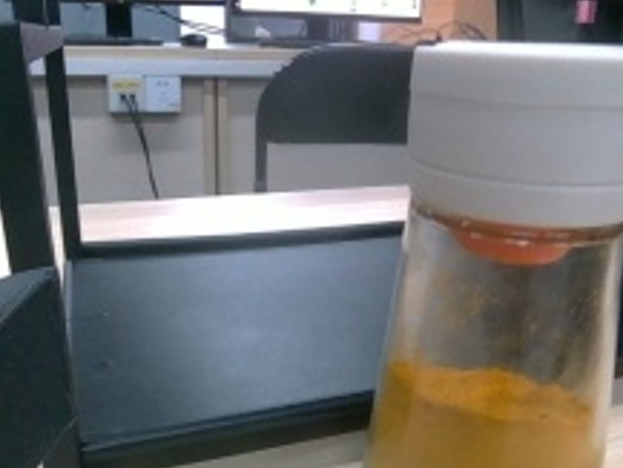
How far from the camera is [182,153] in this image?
5.236ft

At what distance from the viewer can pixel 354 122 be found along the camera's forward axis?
116.3 centimetres

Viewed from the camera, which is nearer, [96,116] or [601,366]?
[601,366]

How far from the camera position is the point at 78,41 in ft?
4.87

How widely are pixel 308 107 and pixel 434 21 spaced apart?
1346 mm

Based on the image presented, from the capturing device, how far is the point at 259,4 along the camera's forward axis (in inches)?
73.82

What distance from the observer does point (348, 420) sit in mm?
264

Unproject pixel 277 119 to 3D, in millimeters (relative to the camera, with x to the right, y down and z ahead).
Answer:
(-62, -207, 1137)

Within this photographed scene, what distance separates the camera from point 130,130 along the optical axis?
1.54 m

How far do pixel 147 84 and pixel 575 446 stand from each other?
4.851 feet

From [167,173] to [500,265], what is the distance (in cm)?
150.0

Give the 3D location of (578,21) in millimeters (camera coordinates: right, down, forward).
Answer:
(647, -515, 1525)

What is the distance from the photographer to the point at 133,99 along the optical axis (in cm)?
151.3

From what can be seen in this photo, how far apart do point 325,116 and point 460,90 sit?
1.00 meters

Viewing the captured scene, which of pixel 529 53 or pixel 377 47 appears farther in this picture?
pixel 377 47

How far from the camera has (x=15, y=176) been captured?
17.8cm

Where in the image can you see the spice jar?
(515, 320)

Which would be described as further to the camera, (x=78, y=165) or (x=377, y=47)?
(x=78, y=165)
